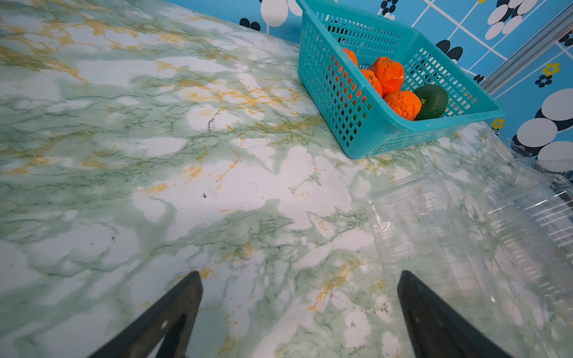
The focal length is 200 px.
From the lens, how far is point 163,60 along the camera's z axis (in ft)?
0.898

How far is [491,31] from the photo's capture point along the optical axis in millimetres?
548

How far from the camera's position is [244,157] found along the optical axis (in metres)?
0.239

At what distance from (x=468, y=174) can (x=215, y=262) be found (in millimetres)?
498

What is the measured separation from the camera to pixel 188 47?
306 mm

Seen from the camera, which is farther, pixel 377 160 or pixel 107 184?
pixel 377 160

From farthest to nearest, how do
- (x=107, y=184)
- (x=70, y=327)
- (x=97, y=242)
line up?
1. (x=107, y=184)
2. (x=97, y=242)
3. (x=70, y=327)

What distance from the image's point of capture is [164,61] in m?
0.274

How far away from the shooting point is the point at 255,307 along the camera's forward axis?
6.52 inches

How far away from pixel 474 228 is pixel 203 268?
402 millimetres

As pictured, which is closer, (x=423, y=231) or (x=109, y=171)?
(x=109, y=171)

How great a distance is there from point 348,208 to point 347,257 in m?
0.057

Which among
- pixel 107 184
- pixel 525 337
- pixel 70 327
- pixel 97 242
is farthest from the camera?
pixel 525 337

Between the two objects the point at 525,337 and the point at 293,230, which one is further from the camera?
the point at 525,337

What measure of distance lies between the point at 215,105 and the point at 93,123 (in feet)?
0.394

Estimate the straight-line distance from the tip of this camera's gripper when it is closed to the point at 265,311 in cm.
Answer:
9.7

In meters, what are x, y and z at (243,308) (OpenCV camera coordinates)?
(-0.042, 0.107, 0.162)

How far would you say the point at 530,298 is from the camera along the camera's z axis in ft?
0.935

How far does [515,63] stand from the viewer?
616 millimetres

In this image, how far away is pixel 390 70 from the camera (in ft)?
1.253

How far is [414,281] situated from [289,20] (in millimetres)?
493

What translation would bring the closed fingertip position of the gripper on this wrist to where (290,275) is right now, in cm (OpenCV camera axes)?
(-0.5, 4.4, 9.3)

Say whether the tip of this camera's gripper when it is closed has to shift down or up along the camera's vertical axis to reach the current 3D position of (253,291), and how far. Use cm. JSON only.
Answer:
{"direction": "down", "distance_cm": 4.8}

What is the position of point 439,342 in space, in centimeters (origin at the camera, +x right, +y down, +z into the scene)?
(5.0, 5.8, 7.1)

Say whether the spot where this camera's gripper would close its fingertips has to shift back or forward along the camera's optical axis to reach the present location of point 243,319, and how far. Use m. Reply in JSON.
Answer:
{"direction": "forward", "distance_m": 0.063}

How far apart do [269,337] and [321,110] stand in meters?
0.281

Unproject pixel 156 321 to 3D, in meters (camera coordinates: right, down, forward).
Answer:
(-0.047, 0.048, 0.067)
